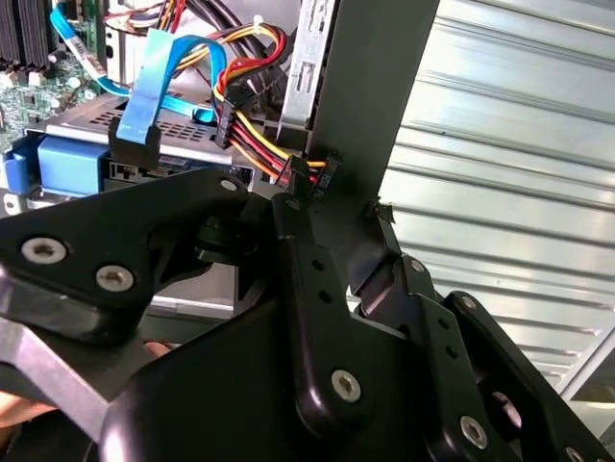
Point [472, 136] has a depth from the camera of 33.7 centimetres.
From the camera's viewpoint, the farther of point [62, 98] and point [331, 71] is point [62, 98].
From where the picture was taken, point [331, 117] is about 15.5 centimetres away.
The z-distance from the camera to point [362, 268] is 13.7 centimetres.
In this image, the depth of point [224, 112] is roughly 15.3 centimetres.
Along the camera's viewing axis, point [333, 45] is 14.2 centimetres out.
